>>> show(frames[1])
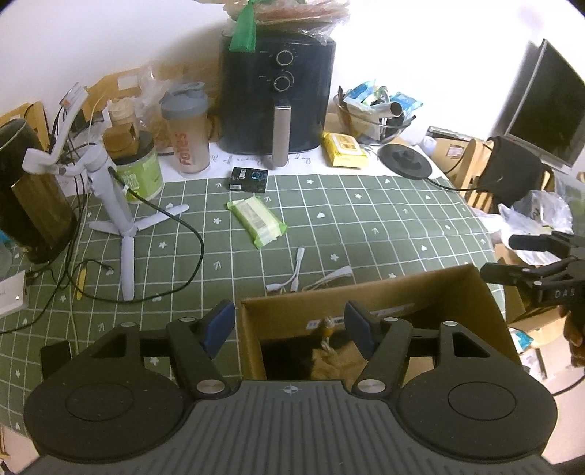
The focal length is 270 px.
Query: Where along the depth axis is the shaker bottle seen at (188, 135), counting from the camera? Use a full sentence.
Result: The camera sees the shaker bottle seen at (188, 135) at a depth of 18.0 inches.
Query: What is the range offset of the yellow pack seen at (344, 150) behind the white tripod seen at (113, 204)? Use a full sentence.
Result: The depth offset of the yellow pack seen at (344, 150) relative to the white tripod seen at (113, 204) is 10.2 inches.
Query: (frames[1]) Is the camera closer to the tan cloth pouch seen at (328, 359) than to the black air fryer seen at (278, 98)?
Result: yes
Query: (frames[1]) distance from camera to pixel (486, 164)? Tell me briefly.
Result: Measured from the camera, pixel (486, 164) is 24.1 inches away.
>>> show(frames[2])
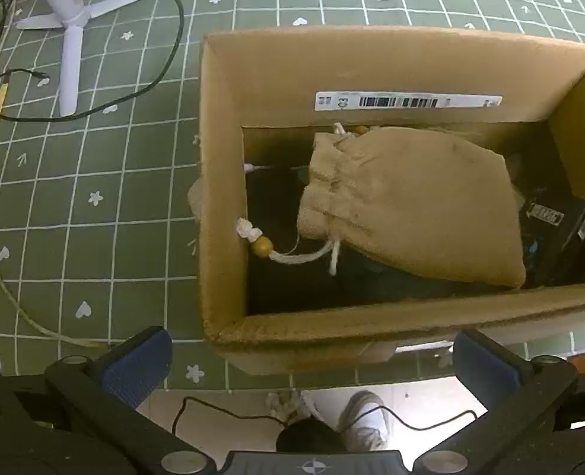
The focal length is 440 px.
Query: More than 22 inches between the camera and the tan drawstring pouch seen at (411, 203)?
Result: no
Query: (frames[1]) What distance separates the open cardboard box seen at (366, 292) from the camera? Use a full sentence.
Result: The open cardboard box seen at (366, 292) lies at roughly 9.7 inches from the camera.
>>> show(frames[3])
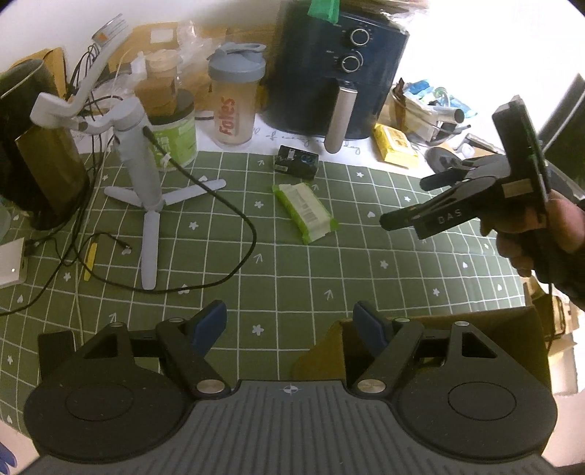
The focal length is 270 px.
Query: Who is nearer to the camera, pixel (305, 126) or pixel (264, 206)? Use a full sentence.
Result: Between pixel (264, 206) and pixel (305, 126), the nearer to the camera turns out to be pixel (264, 206).
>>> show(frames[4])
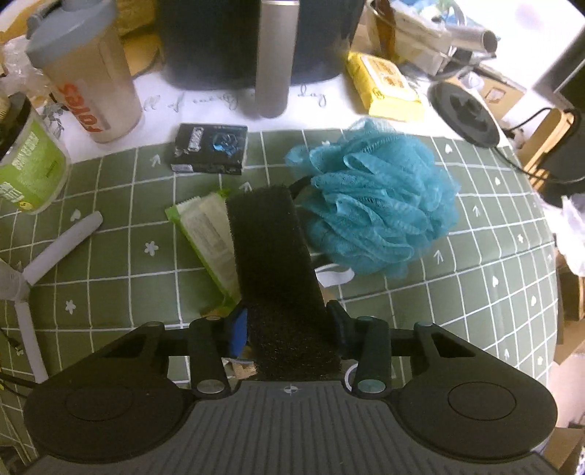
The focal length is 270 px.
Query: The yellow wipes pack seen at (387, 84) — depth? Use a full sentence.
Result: The z-distance from the camera to the yellow wipes pack seen at (387, 84) is 11.7 inches.
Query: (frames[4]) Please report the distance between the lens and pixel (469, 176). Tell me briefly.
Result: Pixel (469, 176) lies at roughly 12.6 inches from the camera.
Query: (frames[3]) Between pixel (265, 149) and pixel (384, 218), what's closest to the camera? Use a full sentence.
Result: Checking pixel (265, 149) against pixel (384, 218), the one with less depth is pixel (384, 218).
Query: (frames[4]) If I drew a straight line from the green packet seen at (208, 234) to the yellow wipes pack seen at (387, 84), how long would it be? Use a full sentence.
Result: In the real scene, the green packet seen at (208, 234) and the yellow wipes pack seen at (387, 84) are separated by 11.5 inches, point to point.
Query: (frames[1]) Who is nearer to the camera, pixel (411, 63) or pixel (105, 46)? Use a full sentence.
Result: Pixel (411, 63) and pixel (105, 46) differ in depth, and the closer of them is pixel (105, 46).
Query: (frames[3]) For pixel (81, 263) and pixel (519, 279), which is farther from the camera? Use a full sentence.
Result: Comparing pixel (81, 263) with pixel (519, 279), the object at greater depth is pixel (519, 279).
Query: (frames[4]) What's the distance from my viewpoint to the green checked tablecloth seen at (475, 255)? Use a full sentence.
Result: From where the picture was taken, the green checked tablecloth seen at (475, 255) is about 11.0 inches away.
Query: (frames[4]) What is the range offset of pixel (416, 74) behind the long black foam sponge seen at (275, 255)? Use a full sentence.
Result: The depth offset of pixel (416, 74) relative to the long black foam sponge seen at (275, 255) is 8.4 inches.
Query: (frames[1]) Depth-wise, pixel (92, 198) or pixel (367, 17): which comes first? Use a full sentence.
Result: In the depth comparison of pixel (92, 198) and pixel (367, 17), the closer one is pixel (92, 198).
